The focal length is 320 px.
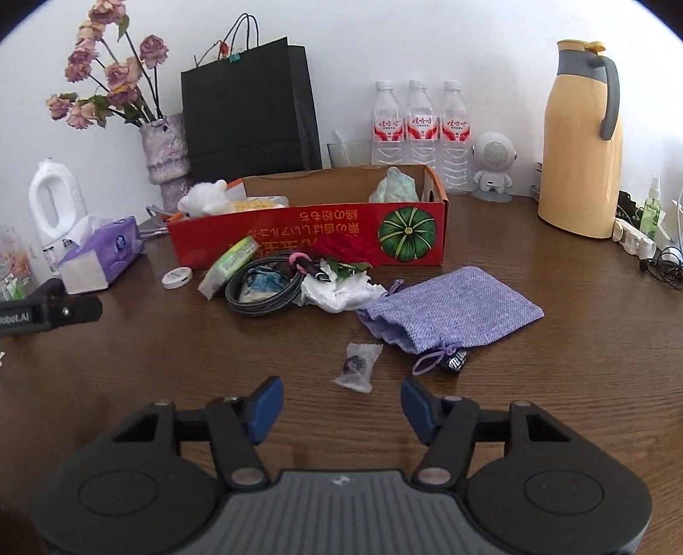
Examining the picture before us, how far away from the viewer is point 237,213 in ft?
1.027

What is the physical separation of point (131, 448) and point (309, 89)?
642 mm

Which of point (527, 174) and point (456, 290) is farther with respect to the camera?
point (527, 174)

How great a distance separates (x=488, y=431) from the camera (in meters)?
0.082

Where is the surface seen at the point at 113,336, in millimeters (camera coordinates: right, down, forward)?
(-243, 31, 272)

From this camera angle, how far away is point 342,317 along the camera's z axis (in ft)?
0.858

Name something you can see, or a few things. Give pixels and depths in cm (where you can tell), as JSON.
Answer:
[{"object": "yellow thermos", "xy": [580, 145], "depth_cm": 30.7}, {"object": "pale green wad", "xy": [394, 185], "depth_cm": 42.5}, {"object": "coiled grey cable", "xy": [265, 290]}, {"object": "red cardboard box", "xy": [307, 232], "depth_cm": 31.5}, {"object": "lilac cloth pouch", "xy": [453, 311], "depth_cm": 23.7}, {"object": "wrapped sweet", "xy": [359, 367], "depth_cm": 20.0}]

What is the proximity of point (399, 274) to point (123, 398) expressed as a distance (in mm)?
274

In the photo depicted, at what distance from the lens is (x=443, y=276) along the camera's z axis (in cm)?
28.8

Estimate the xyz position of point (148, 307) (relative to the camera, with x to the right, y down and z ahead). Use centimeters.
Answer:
(-22.1, 0.0, 31.3)

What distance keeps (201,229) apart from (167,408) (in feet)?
0.990

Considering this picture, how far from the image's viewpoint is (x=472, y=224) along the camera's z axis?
0.414 meters

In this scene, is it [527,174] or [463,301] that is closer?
[463,301]

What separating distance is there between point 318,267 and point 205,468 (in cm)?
18.1

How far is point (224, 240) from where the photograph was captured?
13.27 inches

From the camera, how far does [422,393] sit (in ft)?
0.345

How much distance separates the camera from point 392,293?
0.911 ft

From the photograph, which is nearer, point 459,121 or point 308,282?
point 308,282
